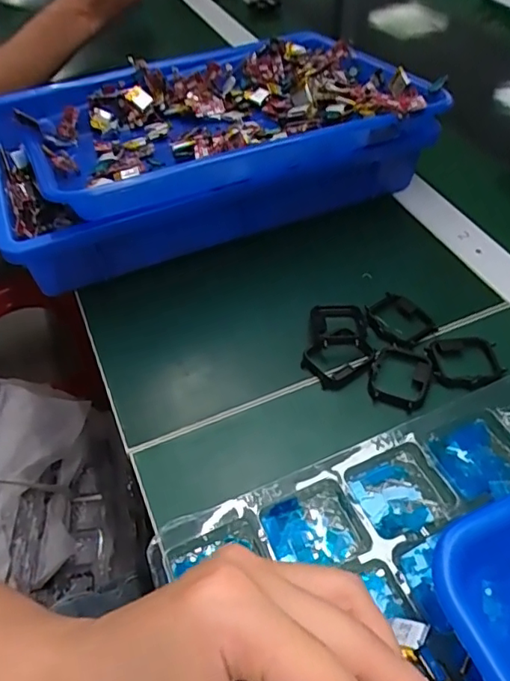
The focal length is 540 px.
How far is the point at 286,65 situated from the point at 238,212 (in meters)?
0.21

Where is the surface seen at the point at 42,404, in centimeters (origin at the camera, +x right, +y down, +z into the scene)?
(-32.7, 9.8, 83.5)

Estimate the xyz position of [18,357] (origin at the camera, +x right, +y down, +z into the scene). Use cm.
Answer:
(-60.6, 4.3, 139.0)

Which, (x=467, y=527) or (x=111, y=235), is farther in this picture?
(x=111, y=235)

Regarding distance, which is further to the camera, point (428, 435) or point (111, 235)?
point (111, 235)

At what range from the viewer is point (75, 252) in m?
0.39

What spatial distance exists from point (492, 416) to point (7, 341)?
1295 millimetres

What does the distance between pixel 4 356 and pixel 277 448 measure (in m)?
1.24

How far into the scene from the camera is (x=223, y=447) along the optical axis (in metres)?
0.34

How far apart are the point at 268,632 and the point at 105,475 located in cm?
80.5

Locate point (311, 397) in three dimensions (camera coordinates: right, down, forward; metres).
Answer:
(0.037, 0.037, 0.358)

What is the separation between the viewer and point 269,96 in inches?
19.80

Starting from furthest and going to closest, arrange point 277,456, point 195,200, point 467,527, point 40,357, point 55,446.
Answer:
point 40,357
point 55,446
point 195,200
point 277,456
point 467,527

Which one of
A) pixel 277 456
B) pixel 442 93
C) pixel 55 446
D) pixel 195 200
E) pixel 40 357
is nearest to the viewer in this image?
pixel 277 456

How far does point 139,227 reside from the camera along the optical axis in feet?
1.31

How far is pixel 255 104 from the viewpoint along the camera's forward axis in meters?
0.51

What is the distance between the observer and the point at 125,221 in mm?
389

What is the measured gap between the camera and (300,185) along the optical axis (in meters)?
0.43

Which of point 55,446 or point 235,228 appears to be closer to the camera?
point 235,228

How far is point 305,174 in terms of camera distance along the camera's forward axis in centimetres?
42.4

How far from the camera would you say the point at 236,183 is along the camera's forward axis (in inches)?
15.43

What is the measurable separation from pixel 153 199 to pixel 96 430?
2.308 feet

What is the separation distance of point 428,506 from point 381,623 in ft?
0.41
